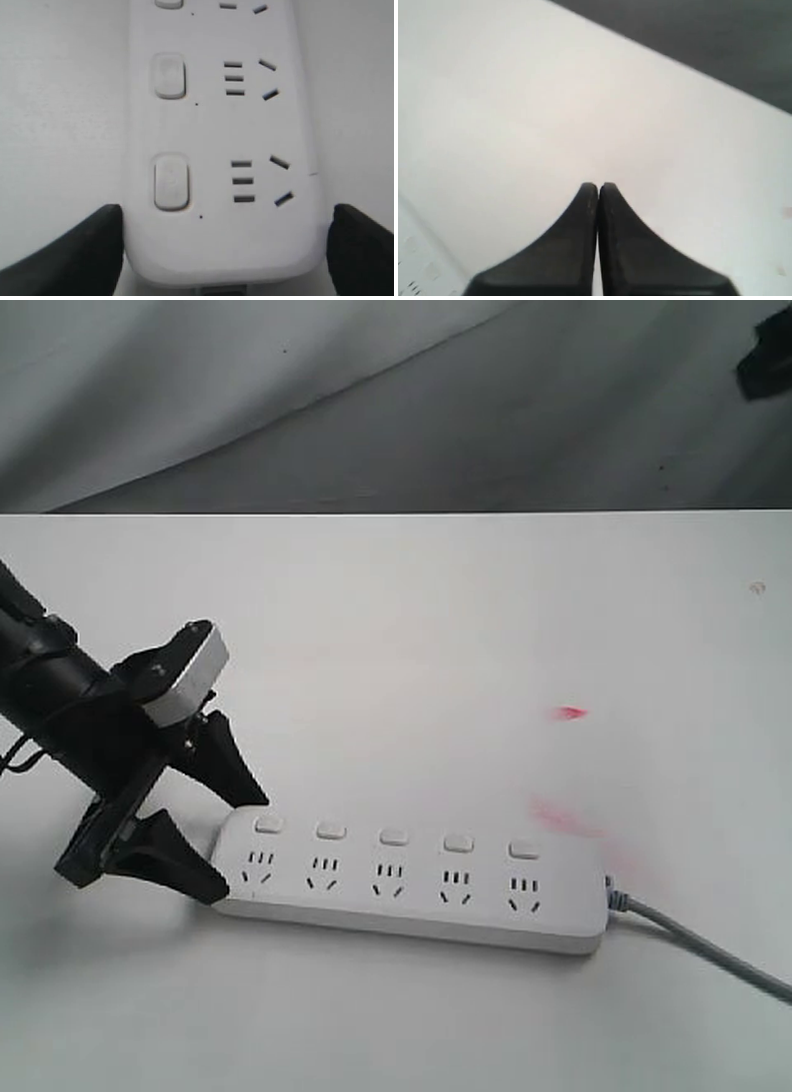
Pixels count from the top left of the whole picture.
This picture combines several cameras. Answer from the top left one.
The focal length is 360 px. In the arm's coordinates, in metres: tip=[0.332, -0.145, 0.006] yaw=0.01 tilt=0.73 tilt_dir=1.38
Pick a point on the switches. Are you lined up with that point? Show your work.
Switches: at (172, 182)
Going straight down, the gripper lands at: (230, 245)
Gap right in the image ≈ -0.021 m
Gap up in the image ≈ 0.020 m
Image right, in the arm's axes = (cos(yaw), sin(yaw)) = (cos(0.01), sin(0.01)) = (1.000, 0.010)
Image up, in the arm's axes = (-sin(yaw), cos(yaw)) = (-0.010, 1.000)
Move = gap right × image right + gap up × image up = -0.021 × (1.000, 0.010) + 0.020 × (-0.010, 1.000) = (-0.021, 0.020) m
New position = tip + move = (0.332, -0.145) + (-0.021, 0.020) = (0.311, -0.125) m
Length of the move = √((-0.021)² + 0.020²) = 0.029 m
Lined up (within 0.02 m)? 0.029 ≥ 0.02, so no
